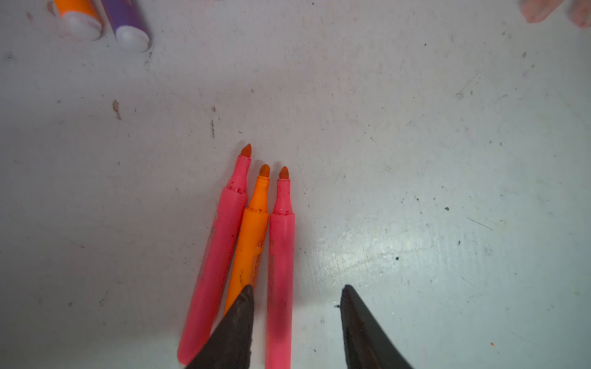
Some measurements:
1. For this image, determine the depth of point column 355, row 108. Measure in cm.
Around 13.2 cm.
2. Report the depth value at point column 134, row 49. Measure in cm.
Around 11.9 cm.
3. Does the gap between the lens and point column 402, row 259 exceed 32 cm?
No.
